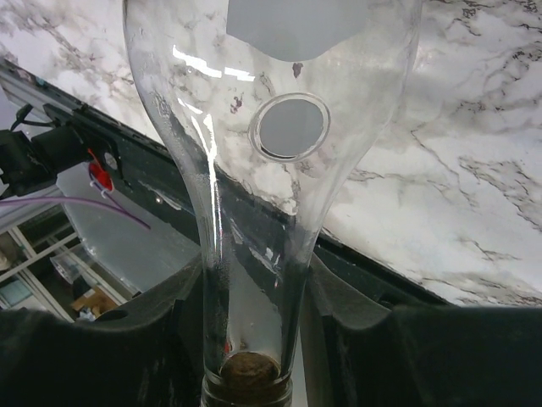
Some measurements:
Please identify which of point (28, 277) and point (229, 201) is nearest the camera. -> The nearer one is point (229, 201).
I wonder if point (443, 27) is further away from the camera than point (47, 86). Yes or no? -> No
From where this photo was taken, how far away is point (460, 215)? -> 21.2 centimetres or so.
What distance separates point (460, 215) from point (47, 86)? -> Somewhere around 61.9 centimetres.
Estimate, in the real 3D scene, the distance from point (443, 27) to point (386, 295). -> ~21.5 centimetres
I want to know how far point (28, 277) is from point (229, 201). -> Straight line: 266.6 centimetres.
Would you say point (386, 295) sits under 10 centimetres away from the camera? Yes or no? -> No
